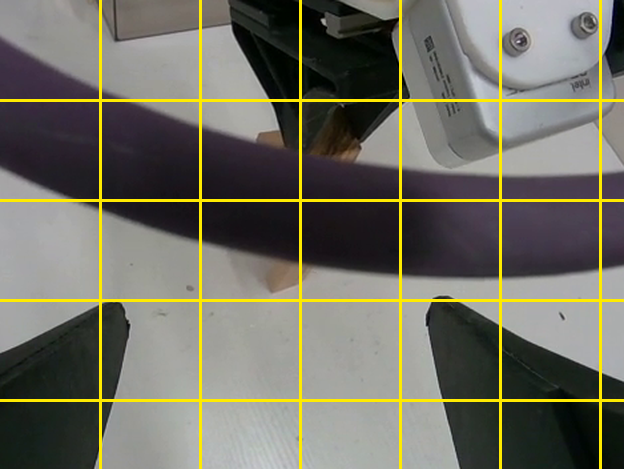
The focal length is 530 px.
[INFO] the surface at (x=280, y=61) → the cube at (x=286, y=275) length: 174mm
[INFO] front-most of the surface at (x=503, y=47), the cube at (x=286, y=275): The surface at (x=503, y=47)
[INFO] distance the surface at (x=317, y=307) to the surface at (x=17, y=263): 212mm
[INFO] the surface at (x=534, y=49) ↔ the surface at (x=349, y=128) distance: 166mm
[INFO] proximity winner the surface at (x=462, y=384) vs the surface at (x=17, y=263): The surface at (x=462, y=384)
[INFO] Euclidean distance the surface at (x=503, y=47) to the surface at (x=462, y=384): 76mm
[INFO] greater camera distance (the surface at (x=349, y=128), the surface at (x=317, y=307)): The surface at (x=317, y=307)
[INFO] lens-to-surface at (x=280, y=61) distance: 233mm
